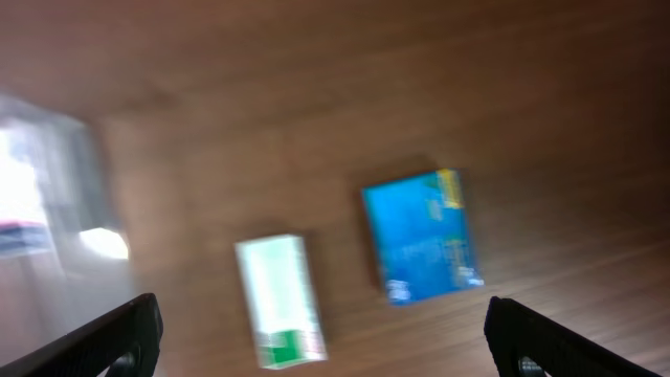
Query: Find the distance between the blue box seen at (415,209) and the camera.
Result: 30 centimetres
Query: Determine whether the blue box is positioned to the right of the gripper in the frame. Reply YES or NO.
Result: YES
